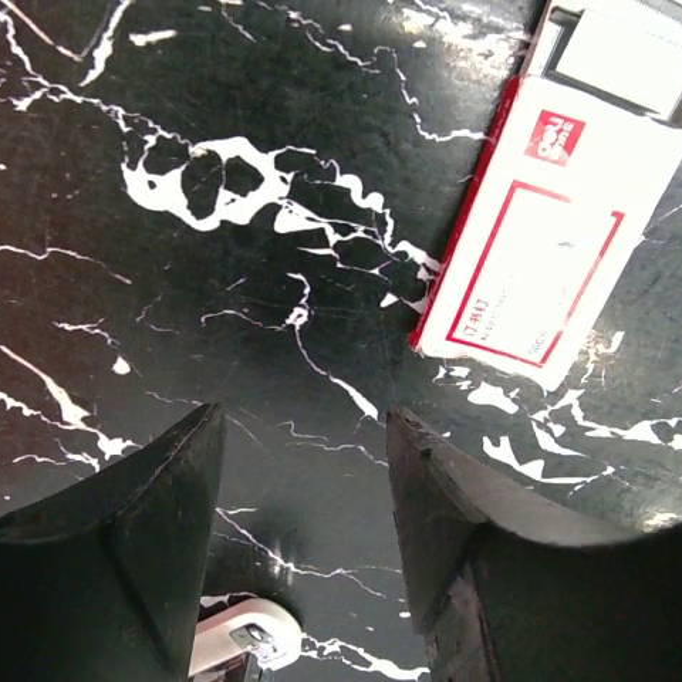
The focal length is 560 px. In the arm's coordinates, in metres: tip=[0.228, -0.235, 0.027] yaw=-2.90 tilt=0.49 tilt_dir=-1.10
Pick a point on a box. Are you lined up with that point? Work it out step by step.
Box: pixel (590, 135)
Spot straight below the gripper: (310, 388)
Offset right in the picture ≈ 0.061 m
Offset up in the picture ≈ 0.072 m
Picture right, in the arm's axes = (cos(yaw), sin(yaw)) = (cos(-2.90), sin(-2.90)) = (-0.971, -0.239)
Picture up, in the arm's axes = (-sin(yaw), cos(yaw)) = (0.239, -0.971)
Move = offset right × picture right + offset up × picture up = 0.061 × (-0.971, -0.239) + 0.072 × (0.239, -0.971) = (-0.042, -0.084) m
Goal = tip + move = (0.228, -0.235) + (-0.042, -0.084) = (0.186, -0.319) m
Length of the move = √((-0.042)² + (-0.084)²) = 0.094 m
Lined up (within 0.02 m)? 0.094 ≥ 0.02, so no
